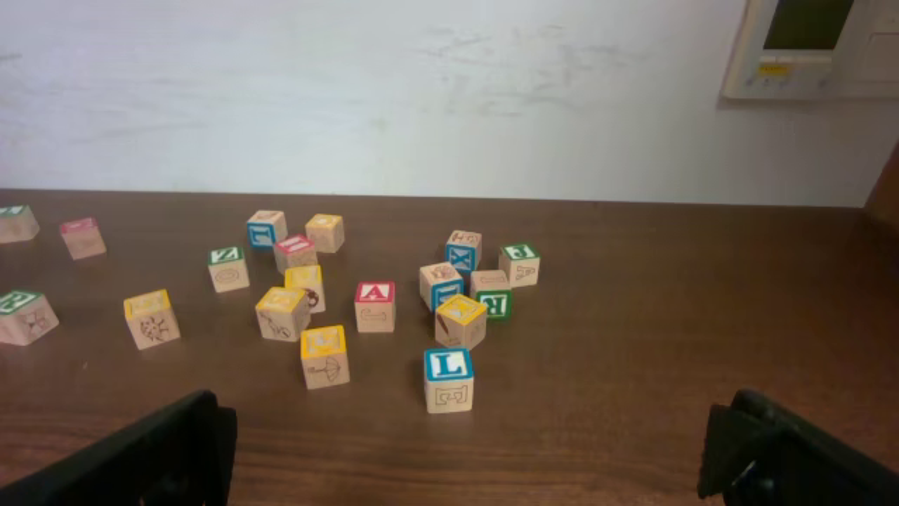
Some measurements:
If the picture were mirrored vertically, on which side of the yellow block at (x=323, y=342) would the cube at (x=30, y=321) show up, right or left?

Left

In a mirror-image copy of this photo, is the yellow block at (x=323, y=342) to the left or right of the cube at (x=30, y=321)?

Left

